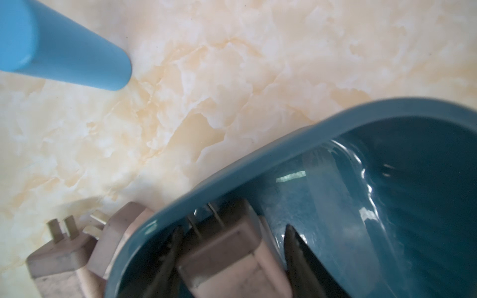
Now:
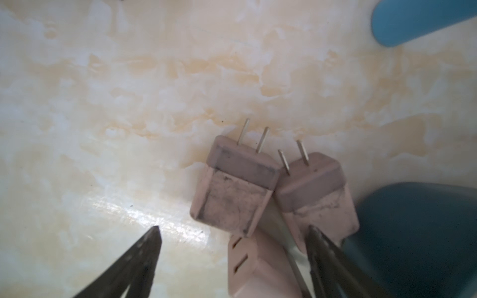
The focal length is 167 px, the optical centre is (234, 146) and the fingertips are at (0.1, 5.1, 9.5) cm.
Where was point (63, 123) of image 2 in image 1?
out of view
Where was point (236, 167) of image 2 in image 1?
[44, 268]
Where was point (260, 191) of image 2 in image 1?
[71, 273]
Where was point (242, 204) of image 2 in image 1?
[68, 289]
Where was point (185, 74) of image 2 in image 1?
[16, 209]
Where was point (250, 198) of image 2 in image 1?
[69, 282]
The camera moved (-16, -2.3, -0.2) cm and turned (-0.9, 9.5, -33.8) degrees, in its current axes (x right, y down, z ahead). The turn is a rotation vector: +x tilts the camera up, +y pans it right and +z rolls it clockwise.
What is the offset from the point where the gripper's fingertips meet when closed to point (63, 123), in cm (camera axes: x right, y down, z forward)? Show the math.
Same point in image 1: out of view, so can't triangulate
Estimated depth: about 10.6 cm
Right of the camera: about -10.9 cm
Down from the camera: about -1.3 cm
From the fingertips = (right, down, depth) - fingertips = (-10.9, -1.3, 10.6) - (0.1, 5.1, 9.5) = (-11.0, -6.4, 1.1) cm
Between the fingers? no
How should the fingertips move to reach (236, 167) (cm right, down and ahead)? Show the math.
Same point in image 1: (44, 268)
Lens distortion: small
Corrected for the turn = (44, 268) rotated by (0.9, -9.5, 33.8) degrees = (-84, 128)
Parallax in x = -84 - 236 = -320 px
Pixels from centre = -84 - 234 = -318 px
Depth = (focal length * move right - pixels from centre * move ahead) / parallax = (167 * (-16) - (-318) * (-0.2)) / (-320) = (-2672 - 63.6) / (-320) = -2735.6 / (-320) = 8.5 cm
Right of the camera = (x - centre x) * depth / focal length = (236 - 234) * 8.5 / 167 = 0.1 cm
Down from the camera = (y - centre y) * depth / focal length = (167 - 146) * 8.5 / 167 = 1.1 cm
From the fingertips = (right, down, depth) - fingertips = (0.1, 1.1, 8.5) - (0.1, 5.1, 9.5) = (0.0, -4.0, -1.0) cm
Between the fingers? no
